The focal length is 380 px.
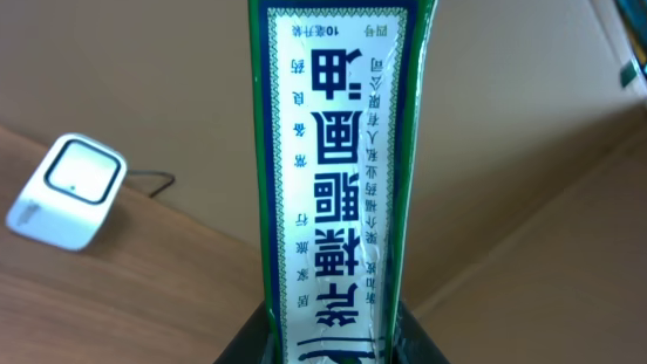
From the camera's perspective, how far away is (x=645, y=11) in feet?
6.465

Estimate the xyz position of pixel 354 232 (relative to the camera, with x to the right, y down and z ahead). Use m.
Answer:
(0.006, 0.009, 0.070)

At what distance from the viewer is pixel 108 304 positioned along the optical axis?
473 mm

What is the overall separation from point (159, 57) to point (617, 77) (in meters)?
0.817

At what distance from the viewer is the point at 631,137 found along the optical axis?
744 mm

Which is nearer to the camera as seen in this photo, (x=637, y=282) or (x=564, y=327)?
(x=637, y=282)

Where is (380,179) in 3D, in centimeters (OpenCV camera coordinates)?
(1.0, 0.0, 6.7)

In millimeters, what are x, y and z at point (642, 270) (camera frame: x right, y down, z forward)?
(547, 153, 631)

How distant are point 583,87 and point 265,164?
2.718 ft

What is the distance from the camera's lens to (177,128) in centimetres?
61.1

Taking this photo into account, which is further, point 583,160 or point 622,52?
point 583,160

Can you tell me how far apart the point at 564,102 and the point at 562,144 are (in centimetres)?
9.7

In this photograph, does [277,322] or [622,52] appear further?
[622,52]

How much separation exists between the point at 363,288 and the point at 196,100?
57.7cm

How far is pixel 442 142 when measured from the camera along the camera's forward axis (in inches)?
27.82

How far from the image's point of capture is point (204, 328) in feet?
1.796

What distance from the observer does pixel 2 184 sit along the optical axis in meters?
0.491

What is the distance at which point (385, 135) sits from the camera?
6.5cm

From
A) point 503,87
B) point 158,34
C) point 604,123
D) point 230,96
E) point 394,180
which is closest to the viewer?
point 394,180

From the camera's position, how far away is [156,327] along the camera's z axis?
1.626 ft

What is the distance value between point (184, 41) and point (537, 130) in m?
0.656

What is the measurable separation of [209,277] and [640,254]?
0.740m

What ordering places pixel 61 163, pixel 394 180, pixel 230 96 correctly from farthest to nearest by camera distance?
1. pixel 230 96
2. pixel 61 163
3. pixel 394 180
